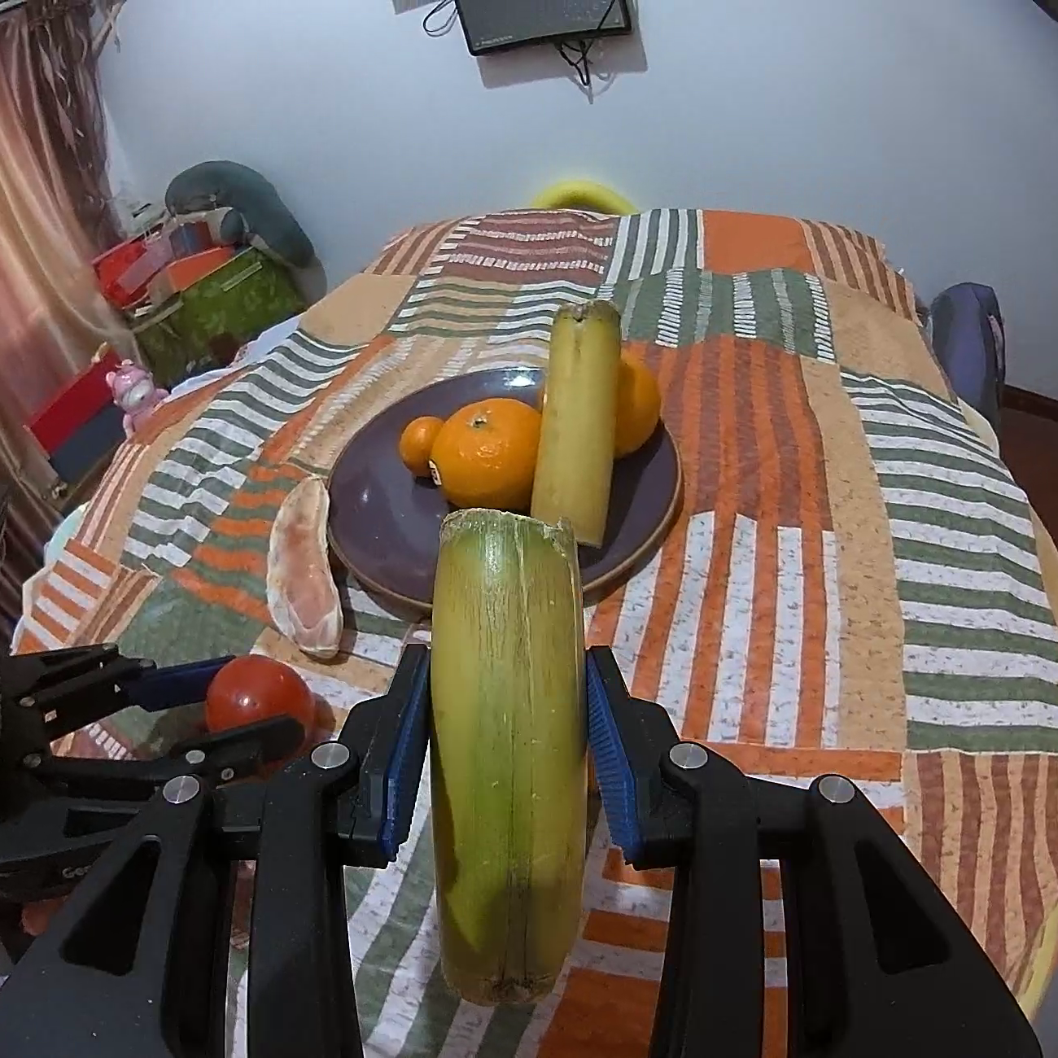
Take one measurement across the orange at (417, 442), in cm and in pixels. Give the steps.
Physical size ≈ 3.2 cm
Edge pixels: (410, 471), (425, 416)
Apparent size = √((425 - 410)² + (471 - 416)²) = 57 px
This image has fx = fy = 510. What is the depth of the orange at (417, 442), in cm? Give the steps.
Distance = focal length · physical size / apparent size = 510 · 3.2 / 57 = 28.6 cm
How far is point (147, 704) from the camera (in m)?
0.166
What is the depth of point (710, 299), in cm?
37.1
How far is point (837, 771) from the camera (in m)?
0.147
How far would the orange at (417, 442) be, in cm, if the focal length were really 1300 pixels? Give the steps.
Distance = focal length · physical size / apparent size = 1300 · 3.2 / 57 = 73.0 cm
